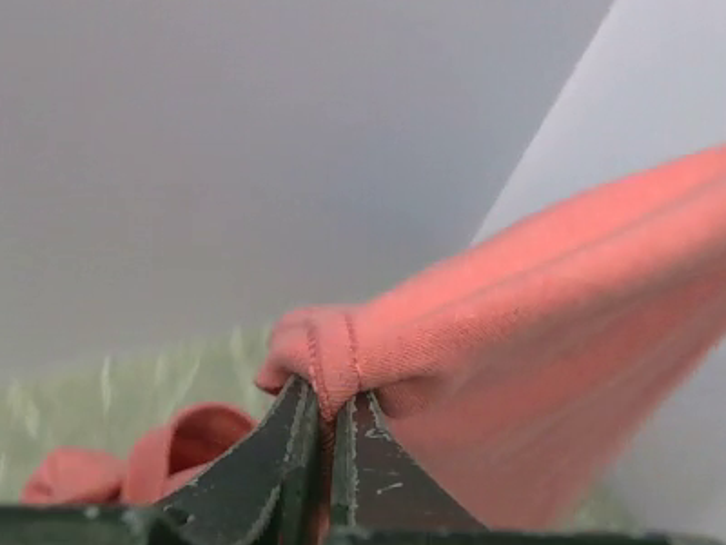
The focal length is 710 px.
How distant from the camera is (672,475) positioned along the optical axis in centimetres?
80.3

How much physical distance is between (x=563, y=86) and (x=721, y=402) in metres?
0.401

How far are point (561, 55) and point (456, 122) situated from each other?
0.149 metres

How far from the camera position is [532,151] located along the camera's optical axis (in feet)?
2.935

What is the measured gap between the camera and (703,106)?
0.728m

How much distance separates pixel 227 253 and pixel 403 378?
0.600 m

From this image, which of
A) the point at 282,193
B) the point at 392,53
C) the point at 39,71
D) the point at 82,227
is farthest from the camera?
the point at 282,193

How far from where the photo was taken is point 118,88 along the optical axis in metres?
0.525

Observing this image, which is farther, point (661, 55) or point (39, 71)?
point (661, 55)

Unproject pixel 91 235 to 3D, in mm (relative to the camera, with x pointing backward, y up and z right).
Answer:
(-606, 31, -231)

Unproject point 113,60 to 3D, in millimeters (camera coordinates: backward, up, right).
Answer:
(-508, 149, -177)

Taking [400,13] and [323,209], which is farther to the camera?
[323,209]

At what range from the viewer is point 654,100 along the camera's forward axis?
76.7 cm

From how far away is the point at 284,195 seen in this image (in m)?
0.711

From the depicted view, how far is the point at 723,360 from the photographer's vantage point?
29.26 inches

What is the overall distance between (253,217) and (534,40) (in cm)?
35.3

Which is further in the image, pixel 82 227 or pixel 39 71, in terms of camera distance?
pixel 82 227

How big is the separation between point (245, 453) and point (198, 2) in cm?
48.2

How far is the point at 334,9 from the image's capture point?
23.14 inches

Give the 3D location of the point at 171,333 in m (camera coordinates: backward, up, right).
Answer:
(-0.758, -0.065, -0.205)

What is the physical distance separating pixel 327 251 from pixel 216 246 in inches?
6.08

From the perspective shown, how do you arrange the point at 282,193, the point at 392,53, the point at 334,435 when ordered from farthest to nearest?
the point at 282,193
the point at 392,53
the point at 334,435

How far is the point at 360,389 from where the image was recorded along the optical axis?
0.429 feet
